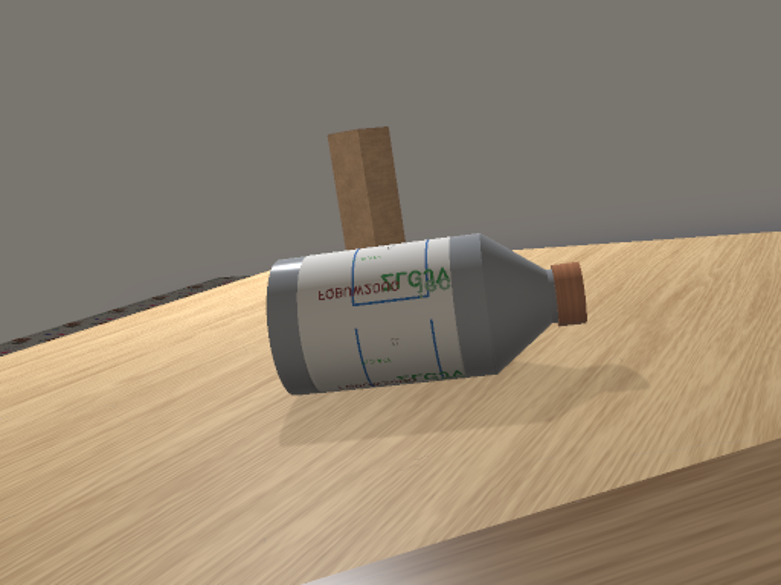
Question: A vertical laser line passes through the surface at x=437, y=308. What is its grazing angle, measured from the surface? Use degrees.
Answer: 13°

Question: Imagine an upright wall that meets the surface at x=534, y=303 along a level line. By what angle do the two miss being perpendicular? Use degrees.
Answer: 87°

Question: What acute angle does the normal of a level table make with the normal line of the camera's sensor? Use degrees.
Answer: 80°

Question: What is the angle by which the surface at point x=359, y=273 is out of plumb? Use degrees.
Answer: 50°

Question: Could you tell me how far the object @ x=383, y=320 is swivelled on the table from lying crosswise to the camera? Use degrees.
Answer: 8°

